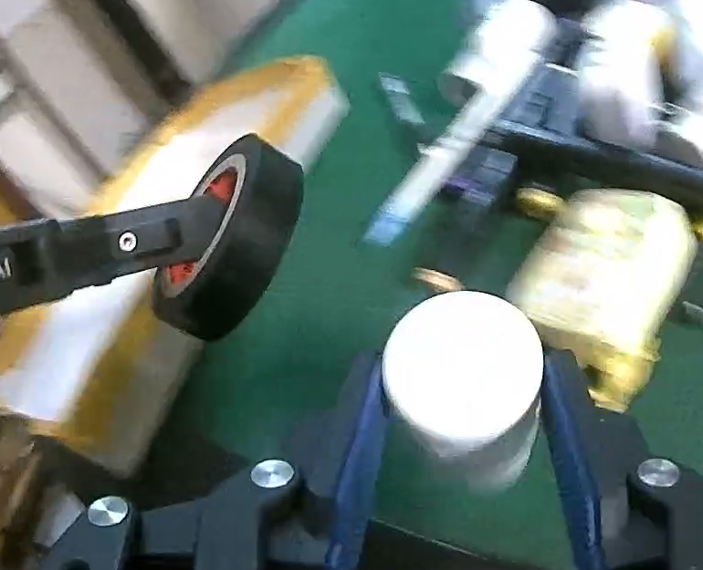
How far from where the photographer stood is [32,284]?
0.381 feet

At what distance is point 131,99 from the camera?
2091mm

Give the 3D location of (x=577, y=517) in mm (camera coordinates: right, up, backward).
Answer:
(32, -36, -75)

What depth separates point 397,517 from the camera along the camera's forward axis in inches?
7.09

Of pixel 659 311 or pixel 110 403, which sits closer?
pixel 659 311

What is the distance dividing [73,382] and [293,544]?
30.3cm

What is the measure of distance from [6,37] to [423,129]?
6.716 ft

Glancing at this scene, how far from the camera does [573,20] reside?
29.6cm

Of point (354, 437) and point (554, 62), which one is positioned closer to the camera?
point (354, 437)

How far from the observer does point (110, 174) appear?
2.05m

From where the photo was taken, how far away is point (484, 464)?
0.11 metres

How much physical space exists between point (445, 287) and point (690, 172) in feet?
0.35

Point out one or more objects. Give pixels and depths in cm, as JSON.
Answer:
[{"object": "white bottle", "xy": [463, 394], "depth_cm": 10.1}]

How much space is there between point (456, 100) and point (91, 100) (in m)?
2.08

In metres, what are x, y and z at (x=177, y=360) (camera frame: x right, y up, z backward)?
(-0.091, -0.040, -0.279)

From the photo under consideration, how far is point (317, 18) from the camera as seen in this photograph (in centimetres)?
53.4

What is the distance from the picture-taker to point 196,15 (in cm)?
182.8

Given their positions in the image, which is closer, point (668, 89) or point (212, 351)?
point (668, 89)
